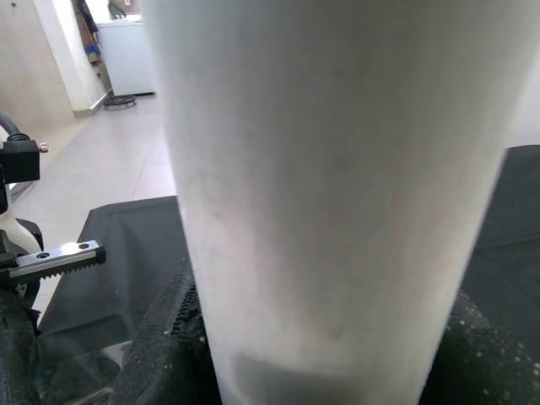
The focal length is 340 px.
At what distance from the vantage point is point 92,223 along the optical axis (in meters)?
0.386

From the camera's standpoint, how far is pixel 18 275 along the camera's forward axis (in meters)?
0.230

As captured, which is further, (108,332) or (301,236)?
(108,332)

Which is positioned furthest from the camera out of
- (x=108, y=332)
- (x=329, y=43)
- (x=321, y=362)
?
(x=108, y=332)

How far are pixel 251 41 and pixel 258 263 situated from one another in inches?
1.22

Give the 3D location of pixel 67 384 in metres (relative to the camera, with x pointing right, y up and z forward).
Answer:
(-0.135, -0.123, 0.227)

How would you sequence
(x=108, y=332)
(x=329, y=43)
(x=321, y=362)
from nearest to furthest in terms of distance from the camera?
1. (x=329, y=43)
2. (x=321, y=362)
3. (x=108, y=332)

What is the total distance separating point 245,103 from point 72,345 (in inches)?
11.03

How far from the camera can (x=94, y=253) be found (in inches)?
10.95

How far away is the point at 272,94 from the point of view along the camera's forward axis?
0.042 m

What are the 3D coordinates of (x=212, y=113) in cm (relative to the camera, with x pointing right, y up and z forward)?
(-0.8, 1.1, 4.5)

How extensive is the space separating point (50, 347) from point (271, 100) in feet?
0.953

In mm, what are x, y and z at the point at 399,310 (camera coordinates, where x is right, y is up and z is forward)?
(21, -18, 55)

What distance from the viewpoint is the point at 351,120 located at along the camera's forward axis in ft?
0.135

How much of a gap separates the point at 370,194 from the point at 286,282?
0.061 ft

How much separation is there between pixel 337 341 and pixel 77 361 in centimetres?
25.4

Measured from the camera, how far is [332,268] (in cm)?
5.0

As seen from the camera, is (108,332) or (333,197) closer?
(333,197)

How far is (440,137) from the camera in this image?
42 millimetres

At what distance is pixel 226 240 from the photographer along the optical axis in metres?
0.053

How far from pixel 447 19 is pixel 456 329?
54 mm

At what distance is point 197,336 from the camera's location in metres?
0.062
